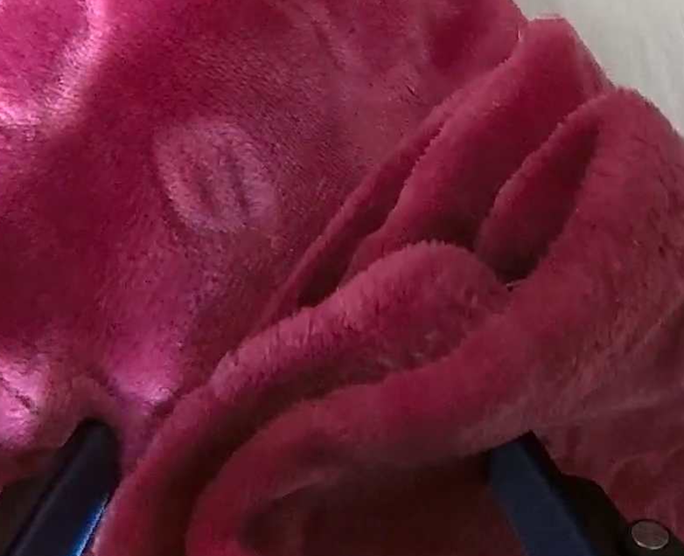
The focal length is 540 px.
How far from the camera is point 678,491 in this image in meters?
0.13

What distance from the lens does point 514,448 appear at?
0.10m

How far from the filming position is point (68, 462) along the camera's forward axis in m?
0.09

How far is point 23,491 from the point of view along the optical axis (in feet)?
0.25

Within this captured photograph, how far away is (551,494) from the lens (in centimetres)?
8.5

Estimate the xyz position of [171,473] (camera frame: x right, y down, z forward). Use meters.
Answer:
(-0.029, 0.034, 0.085)

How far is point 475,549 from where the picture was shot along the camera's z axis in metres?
0.11

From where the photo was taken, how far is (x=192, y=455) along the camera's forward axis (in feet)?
0.28

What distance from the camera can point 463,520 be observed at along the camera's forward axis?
0.363ft

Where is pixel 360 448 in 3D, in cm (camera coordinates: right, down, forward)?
(0.3, 2.7, 8.2)

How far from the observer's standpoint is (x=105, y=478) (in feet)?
0.31
